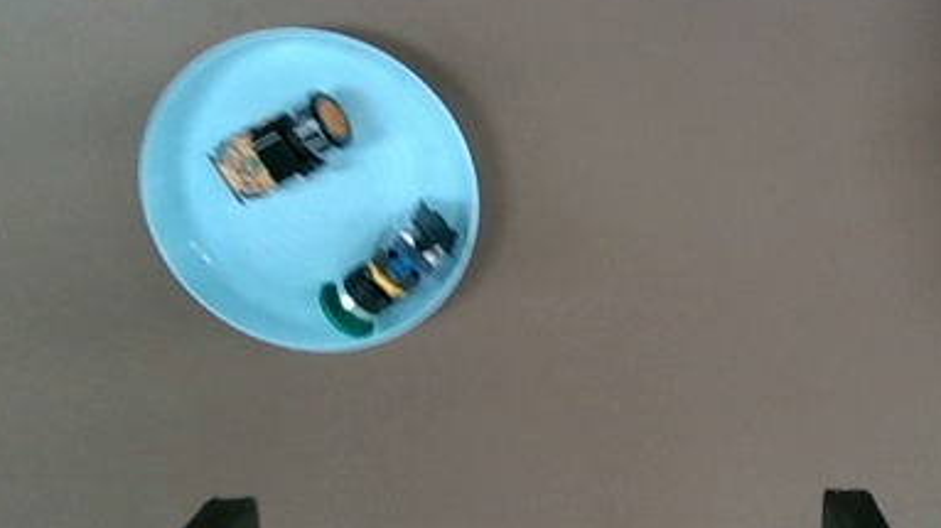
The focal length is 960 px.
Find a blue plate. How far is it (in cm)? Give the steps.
Location: (259, 261)
Edge pixels: (141, 189), (477, 189)
Apparent size = 477 − 141 = 336 px
Actual size ≈ 18.8 cm
Distance = focal length × actual size ÷ apparent size = 960 × 18.8 ÷ 336 = 53.7 cm
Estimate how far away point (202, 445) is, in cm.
58.8
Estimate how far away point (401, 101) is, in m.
0.524
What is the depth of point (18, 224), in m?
0.551
